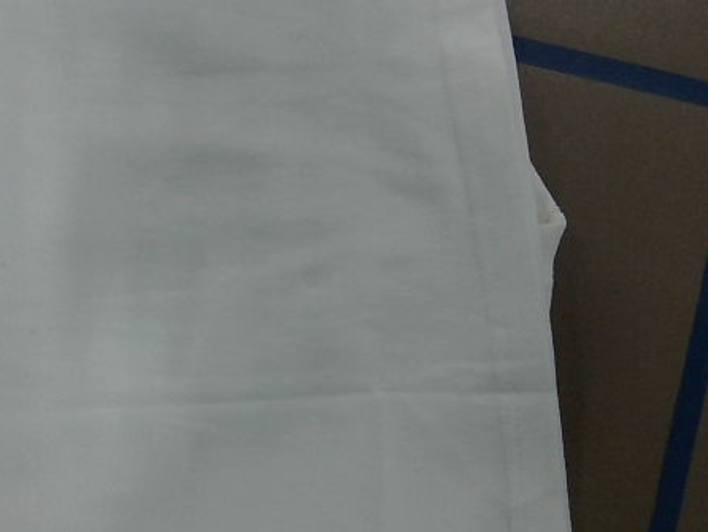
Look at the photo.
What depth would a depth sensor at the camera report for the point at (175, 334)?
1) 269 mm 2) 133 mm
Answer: 1
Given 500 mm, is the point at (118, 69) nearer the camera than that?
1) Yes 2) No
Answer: 1
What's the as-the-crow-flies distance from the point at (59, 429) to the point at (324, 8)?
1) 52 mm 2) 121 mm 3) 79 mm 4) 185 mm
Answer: 4
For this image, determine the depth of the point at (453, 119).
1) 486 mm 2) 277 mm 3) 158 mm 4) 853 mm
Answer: 2
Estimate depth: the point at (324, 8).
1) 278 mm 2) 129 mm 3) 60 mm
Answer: 1
